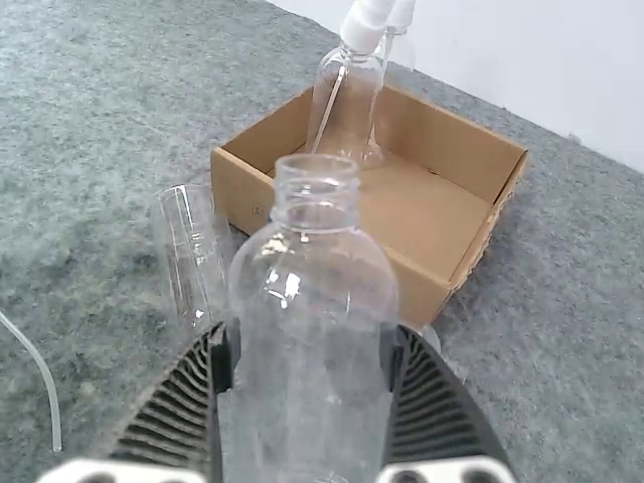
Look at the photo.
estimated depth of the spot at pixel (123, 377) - 0.222 m
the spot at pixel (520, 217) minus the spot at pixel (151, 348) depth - 0.116 m
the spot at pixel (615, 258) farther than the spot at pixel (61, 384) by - 0.122 m
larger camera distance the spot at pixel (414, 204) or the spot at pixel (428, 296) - the spot at pixel (414, 204)
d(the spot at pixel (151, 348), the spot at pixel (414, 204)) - 0.205 m
